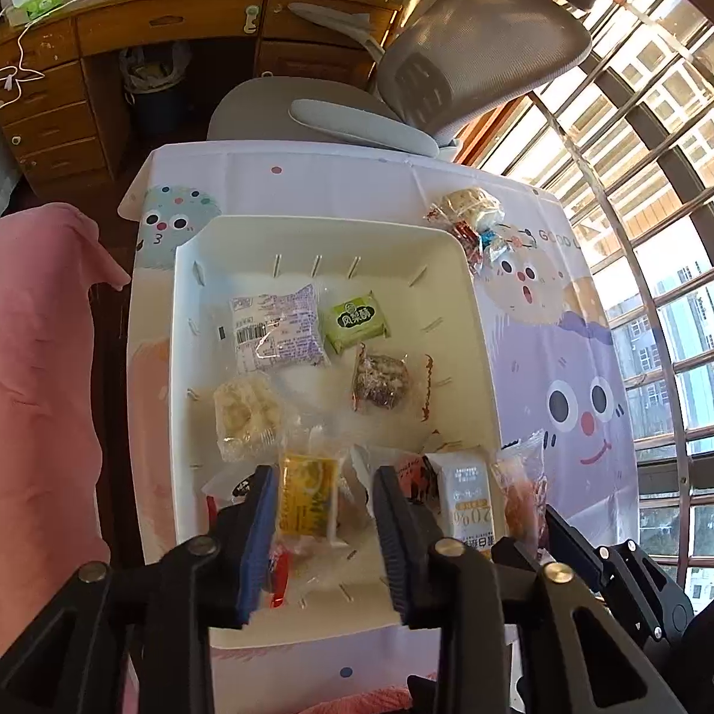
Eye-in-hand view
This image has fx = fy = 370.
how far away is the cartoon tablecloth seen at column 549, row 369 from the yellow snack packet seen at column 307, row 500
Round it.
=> 41 centimetres.
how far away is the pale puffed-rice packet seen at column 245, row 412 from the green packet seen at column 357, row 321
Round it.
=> 14 centimetres.
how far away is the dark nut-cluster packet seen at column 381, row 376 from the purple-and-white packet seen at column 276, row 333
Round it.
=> 10 centimetres.
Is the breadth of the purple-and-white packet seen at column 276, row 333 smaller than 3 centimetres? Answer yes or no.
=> No.
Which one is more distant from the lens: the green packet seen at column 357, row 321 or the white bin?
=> The green packet.
